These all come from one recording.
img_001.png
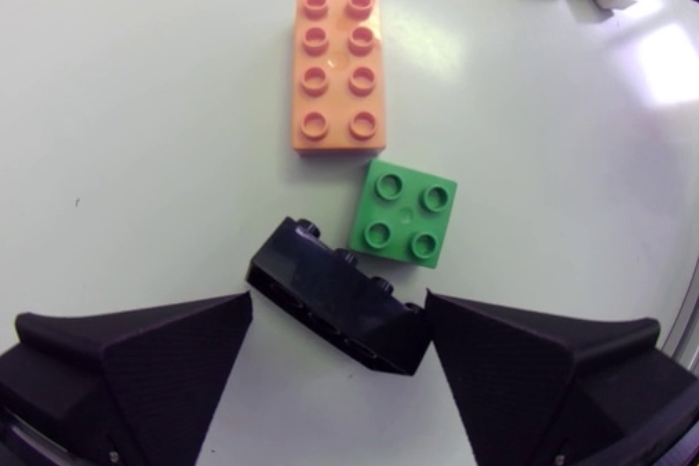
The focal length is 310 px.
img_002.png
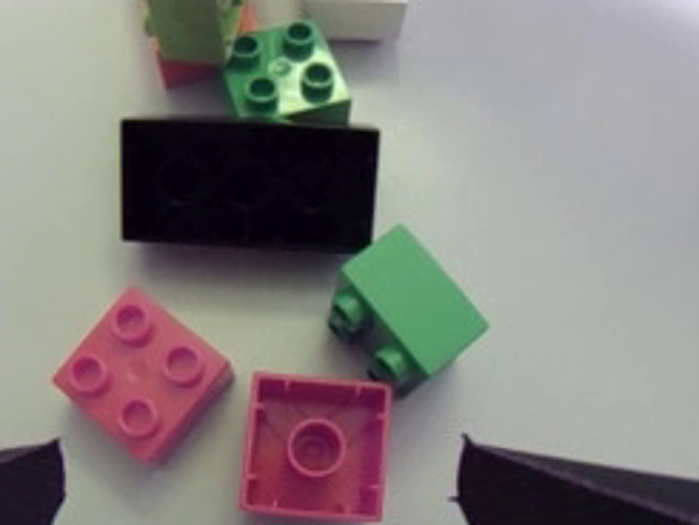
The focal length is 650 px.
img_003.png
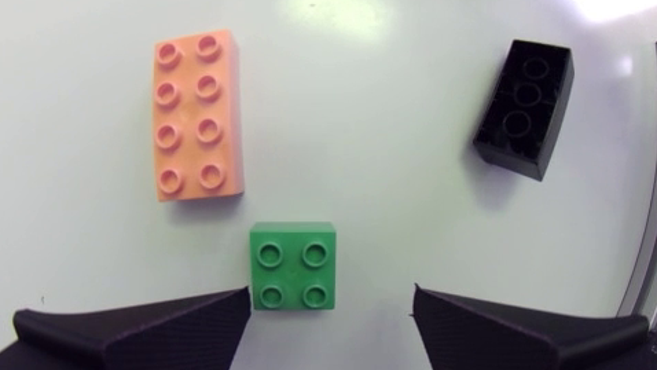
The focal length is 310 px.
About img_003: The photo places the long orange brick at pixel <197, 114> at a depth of 4 in.
